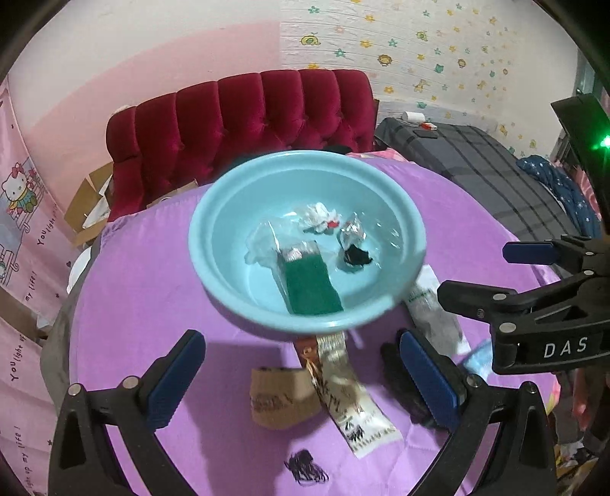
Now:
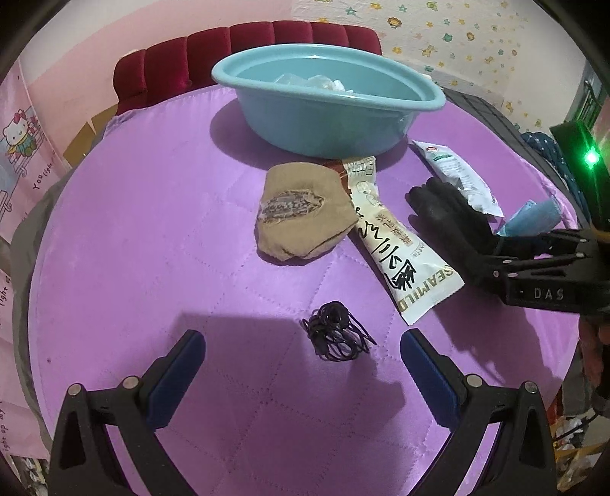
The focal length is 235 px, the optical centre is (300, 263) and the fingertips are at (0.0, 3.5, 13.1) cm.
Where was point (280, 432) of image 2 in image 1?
out of view
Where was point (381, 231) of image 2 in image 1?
[341, 405]
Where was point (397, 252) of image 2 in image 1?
[351, 420]
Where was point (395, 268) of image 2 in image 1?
[349, 430]
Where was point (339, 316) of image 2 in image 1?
[307, 457]
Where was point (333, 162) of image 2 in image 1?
[308, 336]
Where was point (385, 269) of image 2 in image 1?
[342, 429]
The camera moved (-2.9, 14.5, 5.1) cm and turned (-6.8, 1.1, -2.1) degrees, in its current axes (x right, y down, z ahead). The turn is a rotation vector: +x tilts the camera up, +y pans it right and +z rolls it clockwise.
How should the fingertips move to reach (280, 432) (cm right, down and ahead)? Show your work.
Match in image 1: out of view, so can't triangulate
Estimated depth ≈ 12.0 cm
Right of the camera ≈ -1.2 cm
Down from the camera ≈ 10.6 cm
Offset = (right, down, depth) - fingertips = (-1.2, 10.6, 12.0) - (0.0, 3.5, 13.1) = (-1.2, 7.1, -1.1) cm
Between the fingers? no
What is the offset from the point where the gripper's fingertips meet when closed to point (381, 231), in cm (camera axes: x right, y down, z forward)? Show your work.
Match in image 1: (341, 405)
Lens distortion: too large to triangulate
Estimated depth ≈ 17.3 cm
Right of the camera ≈ 6.3 cm
Down from the camera ≈ -2.5 cm
Offset = (right, down, depth) - fingertips = (6.3, -2.5, 17.3) - (0.0, 3.5, 13.1) = (6.3, -6.0, 4.2) cm
Between the fingers? no
